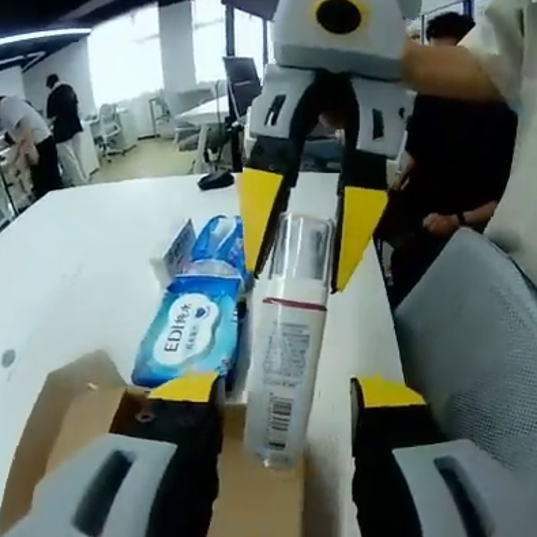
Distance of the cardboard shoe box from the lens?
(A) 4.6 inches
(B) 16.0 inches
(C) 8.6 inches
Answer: C
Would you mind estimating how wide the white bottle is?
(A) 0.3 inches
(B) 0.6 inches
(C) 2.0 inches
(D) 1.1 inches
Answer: D
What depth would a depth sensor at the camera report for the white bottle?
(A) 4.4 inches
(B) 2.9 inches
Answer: A
